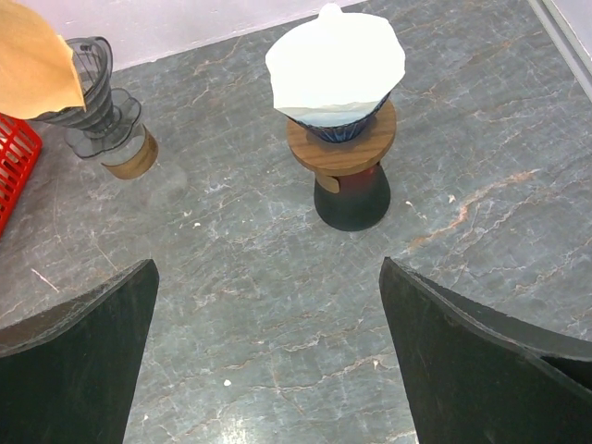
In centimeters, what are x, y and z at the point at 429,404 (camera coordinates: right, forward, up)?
(3.5, 10.7, -4.8)

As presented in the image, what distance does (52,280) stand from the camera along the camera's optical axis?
527 millimetres

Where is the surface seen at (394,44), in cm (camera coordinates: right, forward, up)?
(7.1, 29.4, 12.9)

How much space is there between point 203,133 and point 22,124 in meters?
0.29

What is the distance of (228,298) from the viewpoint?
18.36 inches

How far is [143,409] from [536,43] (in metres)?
0.67

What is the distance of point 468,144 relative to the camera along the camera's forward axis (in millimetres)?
495

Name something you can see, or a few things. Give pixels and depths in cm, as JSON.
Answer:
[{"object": "white filter", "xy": [336, 65], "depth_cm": 29.3}]

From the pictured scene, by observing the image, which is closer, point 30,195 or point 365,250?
point 365,250

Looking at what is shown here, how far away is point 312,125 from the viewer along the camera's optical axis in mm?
310

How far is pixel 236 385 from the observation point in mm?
421

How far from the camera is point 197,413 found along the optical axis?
41.5cm

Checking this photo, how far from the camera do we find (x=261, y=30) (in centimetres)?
67.0

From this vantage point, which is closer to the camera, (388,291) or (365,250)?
(388,291)

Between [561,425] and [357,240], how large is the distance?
40.7 centimetres

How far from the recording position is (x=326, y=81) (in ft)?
0.94

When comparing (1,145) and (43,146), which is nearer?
(1,145)

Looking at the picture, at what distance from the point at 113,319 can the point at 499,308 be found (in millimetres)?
397
